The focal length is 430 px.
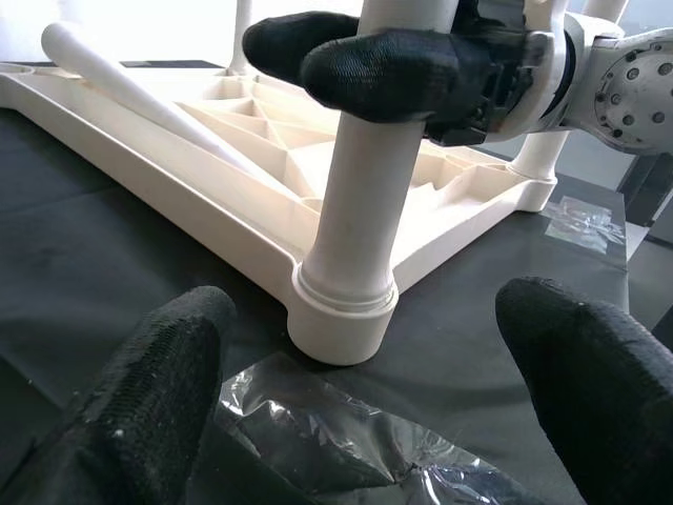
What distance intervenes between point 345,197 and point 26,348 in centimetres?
17.1

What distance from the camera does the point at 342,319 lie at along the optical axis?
22.2 cm

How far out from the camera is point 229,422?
0.636 ft

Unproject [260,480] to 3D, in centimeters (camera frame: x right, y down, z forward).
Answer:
(-3.4, 9.2, 17.3)

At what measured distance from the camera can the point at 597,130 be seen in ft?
0.76

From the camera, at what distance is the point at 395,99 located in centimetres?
13.4

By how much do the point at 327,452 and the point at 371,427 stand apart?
2.7cm

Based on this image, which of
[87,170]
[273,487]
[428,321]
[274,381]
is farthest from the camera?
[87,170]

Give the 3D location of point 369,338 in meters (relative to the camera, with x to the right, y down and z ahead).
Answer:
(0.014, 0.047, 0.233)

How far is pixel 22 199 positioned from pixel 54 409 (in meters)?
0.21

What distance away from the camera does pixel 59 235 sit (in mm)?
288

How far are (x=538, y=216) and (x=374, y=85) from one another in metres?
0.42

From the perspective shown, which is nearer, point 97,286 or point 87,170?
point 97,286

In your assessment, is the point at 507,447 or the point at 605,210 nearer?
the point at 507,447

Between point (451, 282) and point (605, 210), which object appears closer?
point (451, 282)

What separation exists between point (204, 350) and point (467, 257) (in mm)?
330

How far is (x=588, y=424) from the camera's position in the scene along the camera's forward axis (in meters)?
0.07

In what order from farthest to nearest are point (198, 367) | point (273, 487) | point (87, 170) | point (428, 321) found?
point (87, 170), point (428, 321), point (273, 487), point (198, 367)

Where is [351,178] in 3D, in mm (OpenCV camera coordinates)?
(4, -33, 189)

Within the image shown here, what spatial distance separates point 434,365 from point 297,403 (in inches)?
3.44

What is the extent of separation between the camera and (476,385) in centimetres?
24.4

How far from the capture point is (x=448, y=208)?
17.84 inches

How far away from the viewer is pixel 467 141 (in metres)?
0.19
